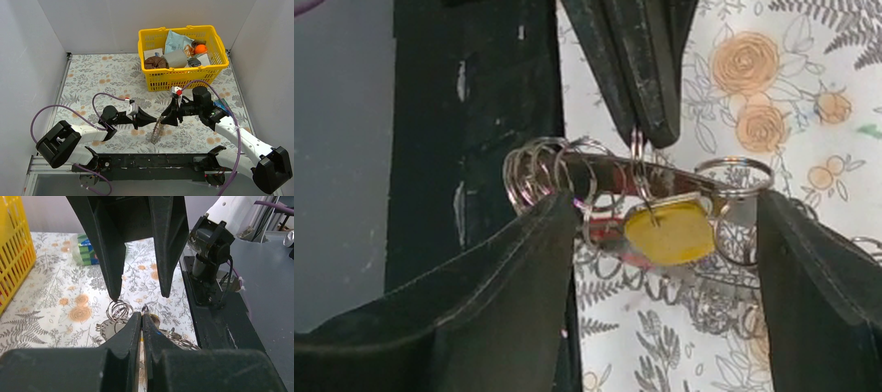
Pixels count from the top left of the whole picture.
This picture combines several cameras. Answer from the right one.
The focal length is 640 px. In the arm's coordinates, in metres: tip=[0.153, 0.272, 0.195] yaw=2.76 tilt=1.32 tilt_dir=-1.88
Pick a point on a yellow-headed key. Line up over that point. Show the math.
Yellow-headed key: at (669, 234)
Going straight down, the gripper lands at: (703, 242)
Error right in the picture ~ -0.010 m
Error up in the picture ~ 0.004 m
Picture right, in the arm's axes = (cos(yaw), sin(yaw)) = (cos(2.76), sin(2.76)) = (-0.928, 0.372)
Picture up, in the arm's axes = (-sin(yaw), cos(yaw)) = (-0.372, -0.928)
Move = error right * picture right + error up * picture up = -0.010 * (-0.928, 0.372) + 0.004 * (-0.372, -0.928) = (0.008, -0.007) m
New position = tip + move = (0.153, 0.272) + (0.008, -0.007) = (0.161, 0.265) m
Distance to move = sqrt(0.008**2 + (-0.007)**2) = 0.011 m
Already lined up (within 0.02 m)? 0.011 < 0.02, so yes
